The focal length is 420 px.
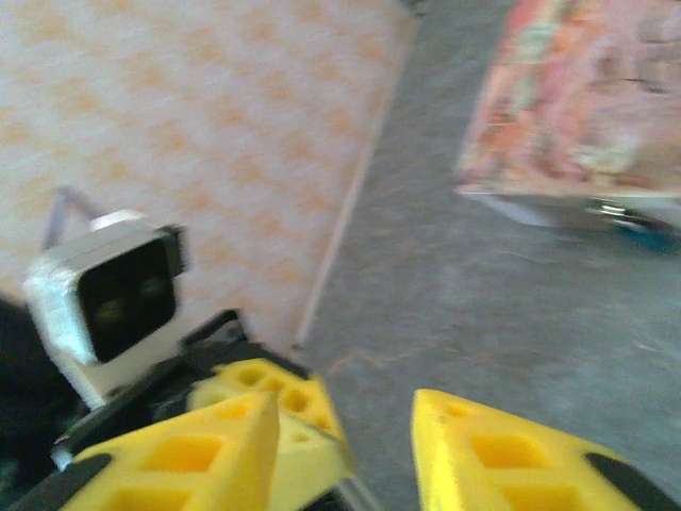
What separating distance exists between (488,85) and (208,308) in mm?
538

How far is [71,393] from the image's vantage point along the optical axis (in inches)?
8.38

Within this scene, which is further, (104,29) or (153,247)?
(104,29)

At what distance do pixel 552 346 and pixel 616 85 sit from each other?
0.19 metres

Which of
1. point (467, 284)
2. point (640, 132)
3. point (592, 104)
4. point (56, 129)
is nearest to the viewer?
point (640, 132)

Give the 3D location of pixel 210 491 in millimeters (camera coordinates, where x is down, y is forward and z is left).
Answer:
(32, 55, 18)

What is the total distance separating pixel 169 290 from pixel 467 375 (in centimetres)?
30.3

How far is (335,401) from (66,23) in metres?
0.60

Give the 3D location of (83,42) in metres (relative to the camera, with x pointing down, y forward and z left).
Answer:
(-0.278, 0.546, 0.347)

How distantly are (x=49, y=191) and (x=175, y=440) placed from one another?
62.3 cm

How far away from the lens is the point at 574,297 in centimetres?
32.8

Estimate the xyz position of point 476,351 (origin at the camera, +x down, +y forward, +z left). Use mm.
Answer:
(93, 389, -123)

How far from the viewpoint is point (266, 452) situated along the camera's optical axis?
0.08 m

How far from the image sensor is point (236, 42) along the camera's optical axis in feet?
2.08

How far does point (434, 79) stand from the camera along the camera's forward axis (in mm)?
581

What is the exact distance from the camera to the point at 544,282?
1.156 feet

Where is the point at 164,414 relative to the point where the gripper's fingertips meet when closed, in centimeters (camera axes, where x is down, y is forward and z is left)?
(2.9, 7.1, 7.2)

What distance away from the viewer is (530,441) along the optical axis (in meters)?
0.07

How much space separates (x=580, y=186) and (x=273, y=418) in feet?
0.81

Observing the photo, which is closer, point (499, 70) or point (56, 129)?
point (499, 70)

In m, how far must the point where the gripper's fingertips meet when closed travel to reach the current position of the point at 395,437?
0.39

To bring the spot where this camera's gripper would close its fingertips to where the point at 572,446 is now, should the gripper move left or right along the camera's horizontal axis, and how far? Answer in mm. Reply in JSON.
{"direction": "right", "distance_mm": 36}

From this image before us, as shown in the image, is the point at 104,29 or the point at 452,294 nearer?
the point at 452,294

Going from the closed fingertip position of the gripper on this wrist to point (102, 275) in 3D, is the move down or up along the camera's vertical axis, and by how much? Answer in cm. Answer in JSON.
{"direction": "up", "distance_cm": 2.7}

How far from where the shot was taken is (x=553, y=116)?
29.0 centimetres

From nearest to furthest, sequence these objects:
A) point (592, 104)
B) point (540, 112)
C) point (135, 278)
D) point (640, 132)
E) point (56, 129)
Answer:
point (135, 278), point (640, 132), point (592, 104), point (540, 112), point (56, 129)

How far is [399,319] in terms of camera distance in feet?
1.62
